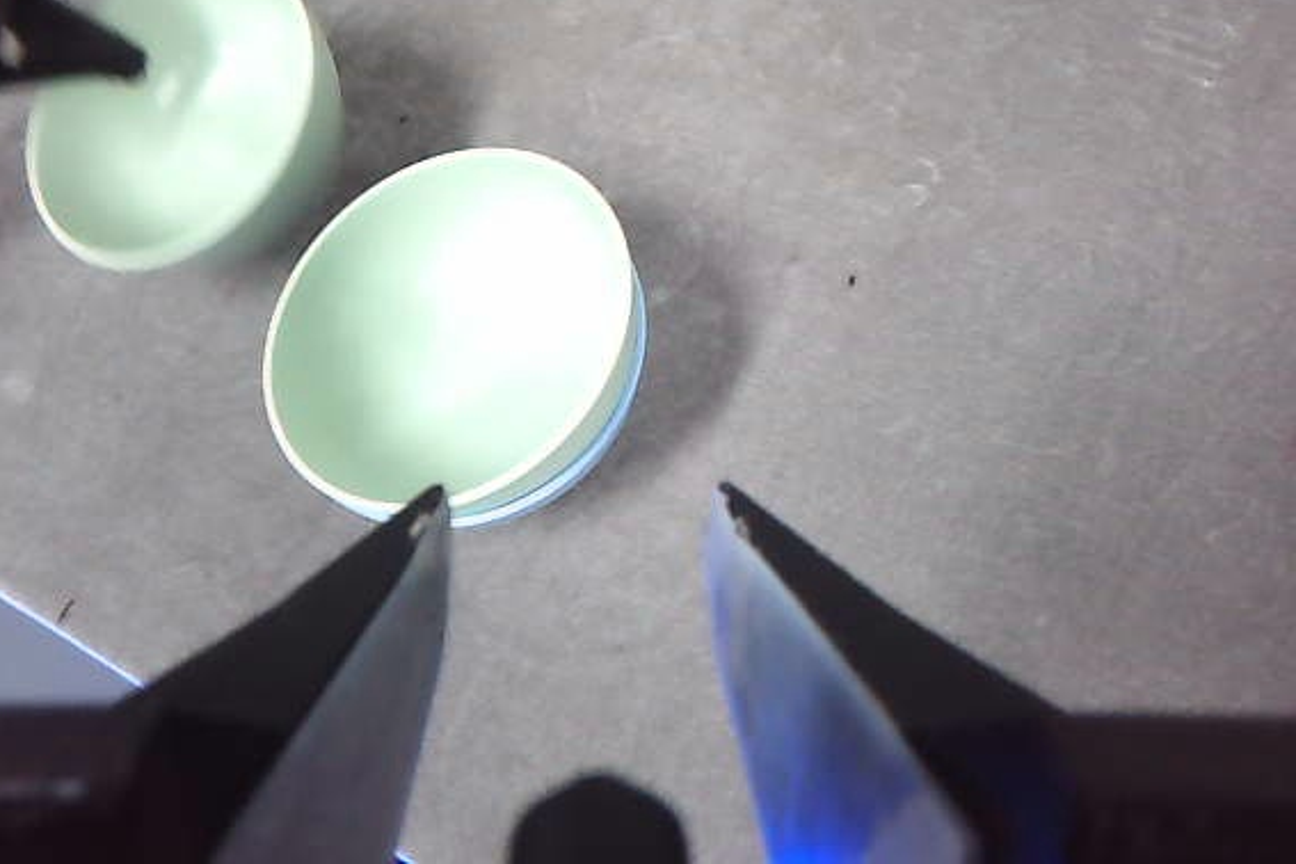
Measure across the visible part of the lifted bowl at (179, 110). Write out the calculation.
Physical size ≈ 12.8 cm
Opposite edges: (25, 138), (334, 71)
Apparent size = √((334 - 25)² + (138 - 71)²) = 316 px
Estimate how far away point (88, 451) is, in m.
0.43
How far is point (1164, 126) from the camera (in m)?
0.40
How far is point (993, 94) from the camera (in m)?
0.42
